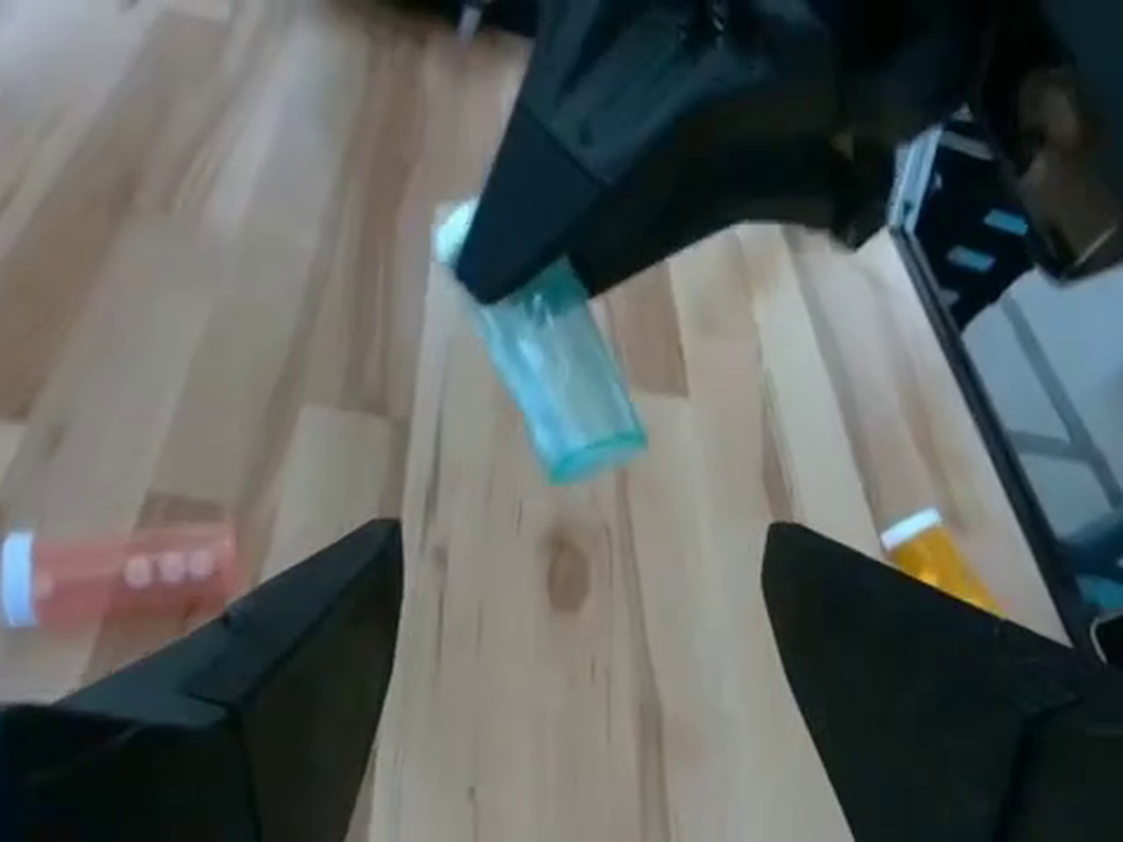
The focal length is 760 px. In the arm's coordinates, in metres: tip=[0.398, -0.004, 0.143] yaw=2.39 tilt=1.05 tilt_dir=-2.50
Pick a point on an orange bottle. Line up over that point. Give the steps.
Orange bottle: at (162, 571)
Going straight down, the gripper lands at: (412, 802)
Error right in the image ≈ -0.087 m
Error up in the image ≈ 0.061 m
Image right, in the arm's axes = (cos(yaw), sin(yaw)) = (cos(2.39), sin(2.39)) = (-0.731, 0.683)
Image up, in the arm's axes = (-sin(yaw), cos(yaw)) = (-0.683, -0.731)
Move = error right × image right + error up × image up = -0.087 × (-0.731, 0.683) + 0.061 × (-0.683, -0.731) = (0.022, -0.104) m
Target = tip + move = (0.398, -0.004) + (0.022, -0.104) = (0.420, -0.108) m
Length of the move = √(0.022² + (-0.104)²) = 0.106 m
Lined up before the move (within 0.02 m)? 0.106 ≥ 0.02, so no
